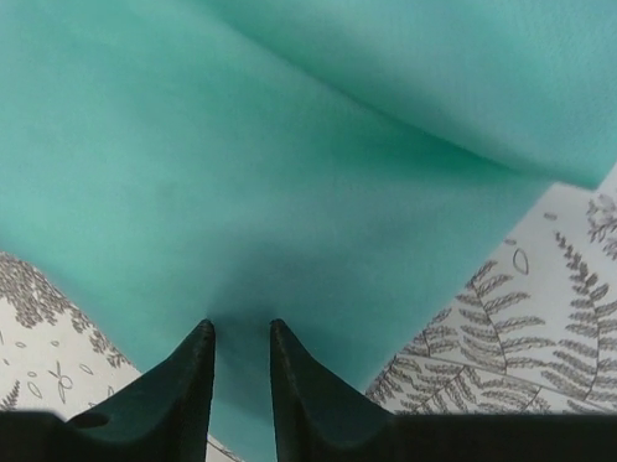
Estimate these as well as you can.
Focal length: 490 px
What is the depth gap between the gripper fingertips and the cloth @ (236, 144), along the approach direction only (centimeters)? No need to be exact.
4 centimeters
